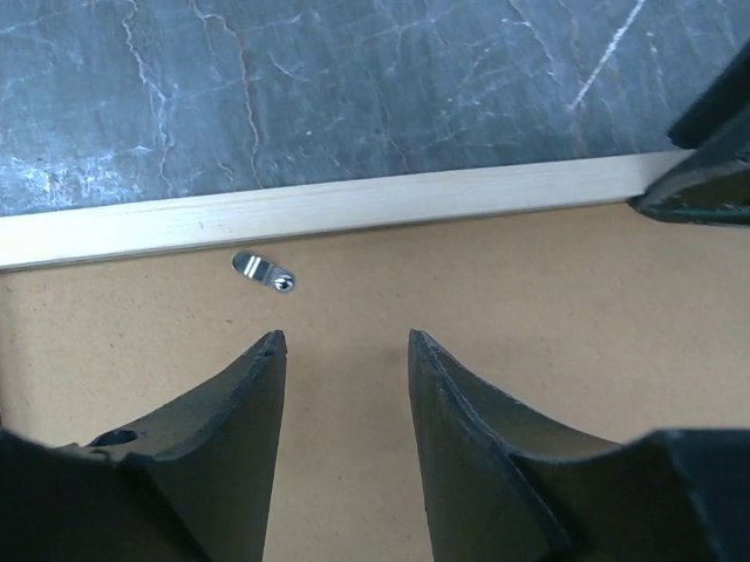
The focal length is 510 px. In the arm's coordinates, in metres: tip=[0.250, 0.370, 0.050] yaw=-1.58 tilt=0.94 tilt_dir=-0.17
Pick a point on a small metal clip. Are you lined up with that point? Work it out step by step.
Small metal clip: pixel (258, 268)
Spot straight below the gripper: (326, 333)
Offset right in the image ≈ -0.024 m
Offset up in the image ≈ 0.024 m
Image right, in the arm's axes = (cos(yaw), sin(yaw)) = (cos(-1.58), sin(-1.58)) = (-0.009, -1.000)
Image up, in the arm's axes = (-sin(yaw), cos(yaw)) = (1.000, -0.009)
Move = offset right · image right + offset up · image up = -0.024 · (-0.009, -1.000) + 0.024 · (1.000, -0.009) = (0.024, 0.024) m
Target = tip + move = (0.250, 0.370) + (0.024, 0.024) = (0.274, 0.394) m
Length of the move = √(0.024² + 0.024²) = 0.034 m
Lined up (within 0.02 m)? 0.034 ≥ 0.02, so no
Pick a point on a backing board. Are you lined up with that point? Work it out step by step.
Backing board: pixel (609, 310)
Spot straight below the gripper: (326, 333)
Offset right in the image ≈ 0.111 m
Offset up in the image ≈ 0.008 m
Image right, in the arm's axes = (cos(yaw), sin(yaw)) = (cos(-1.58), sin(-1.58)) = (-0.009, -1.000)
Image up, in the arm's axes = (-sin(yaw), cos(yaw)) = (1.000, -0.009)
Move = offset right · image right + offset up · image up = 0.111 · (-0.009, -1.000) + 0.008 · (1.000, -0.009) = (0.007, -0.111) m
Target = tip + move = (0.250, 0.370) + (0.007, -0.111) = (0.257, 0.259) m
Length of the move = √(0.007² + (-0.111)²) = 0.111 m
Lined up (within 0.02 m)? 0.111 ≥ 0.02, so no
